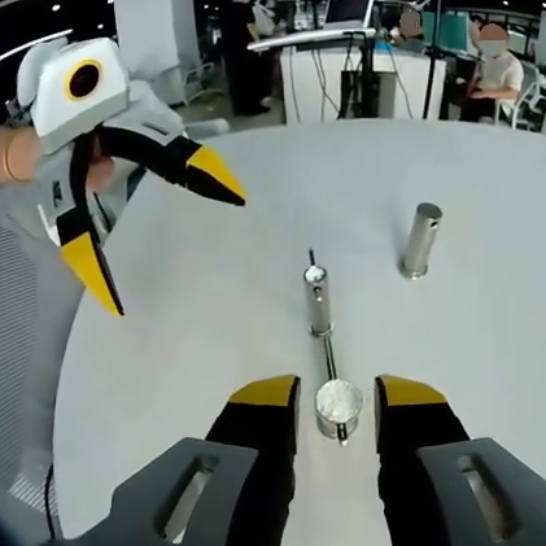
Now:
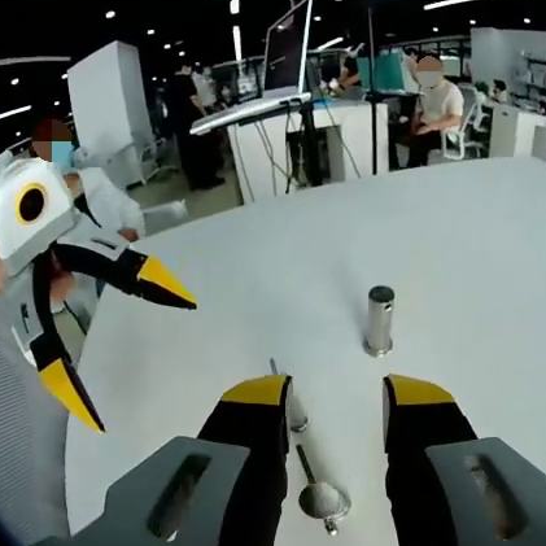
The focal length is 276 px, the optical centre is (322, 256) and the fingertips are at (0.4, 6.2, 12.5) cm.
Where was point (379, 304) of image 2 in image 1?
[426, 220]
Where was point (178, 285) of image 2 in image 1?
[228, 178]
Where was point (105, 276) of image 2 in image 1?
[150, 163]
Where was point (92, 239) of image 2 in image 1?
[143, 123]
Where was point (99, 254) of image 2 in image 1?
[148, 139]
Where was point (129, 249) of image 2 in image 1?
[181, 136]
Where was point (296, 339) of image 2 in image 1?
[335, 248]
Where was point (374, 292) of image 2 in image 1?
[422, 207]
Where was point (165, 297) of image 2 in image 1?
[212, 189]
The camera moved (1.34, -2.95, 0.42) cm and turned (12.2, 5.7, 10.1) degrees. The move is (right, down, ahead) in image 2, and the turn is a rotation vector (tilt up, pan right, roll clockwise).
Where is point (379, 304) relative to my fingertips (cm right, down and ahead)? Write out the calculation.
In image 1: (426, 220)
Lens distortion: too large to triangulate
Estimated depth ≈ 19.2 cm
Right of the camera = (x - centre x) × depth / focal length = (379 - 322) × 19.2 / 276 = 4.0 cm
Down from the camera = (y - centre y) × depth / focal length = (304 - 256) × 19.2 / 276 = 3.3 cm
Offset = (right, down, depth) - fingertips = (4.0, 3.3, 19.2) - (0.4, 6.2, 12.5) = (3.6, -2.9, 6.7) cm
Between the fingers? no
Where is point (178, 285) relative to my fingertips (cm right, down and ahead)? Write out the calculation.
In image 1: (228, 178)
Lens distortion: too large to triangulate
Estimated depth ≈ 17.0 cm
Right of the camera ≈ -9.9 cm
Down from the camera ≈ 2.0 cm
Offset = (right, down, depth) - fingertips = (-9.9, 2.0, 17.0) - (0.4, 6.2, 12.5) = (-10.3, -4.2, 4.5) cm
Between the fingers? no
